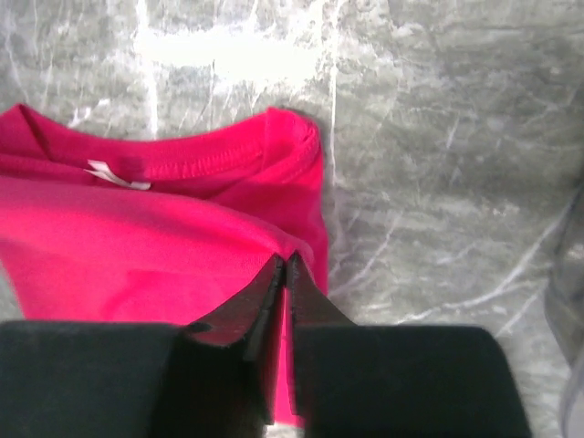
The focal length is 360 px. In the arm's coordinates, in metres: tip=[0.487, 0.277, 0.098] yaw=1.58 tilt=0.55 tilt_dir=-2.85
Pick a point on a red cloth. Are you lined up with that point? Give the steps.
Red cloth: at (96, 250)
Going straight down, the gripper lands at: (310, 211)
Gap right in the image ≈ -0.104 m
Gap up in the image ≈ -0.011 m
Image right, in the arm's axes = (cos(yaw), sin(yaw)) = (cos(1.58), sin(1.58)) = (-0.009, 1.000)
Image up, in the arm's axes = (-sin(yaw), cos(yaw)) = (-1.000, -0.009)
Move = gap right × image right + gap up × image up = -0.104 × (-0.009, 1.000) + (-0.011) × (-1.000, -0.009) = (0.012, -0.104) m
New position = tip + move = (0.487, 0.277) + (0.012, -0.104) = (0.499, 0.173) m
Distance to move = √(0.012² + (-0.104)²) = 0.105 m
Lined up (within 0.02 m)? 0.105 ≥ 0.02, so no
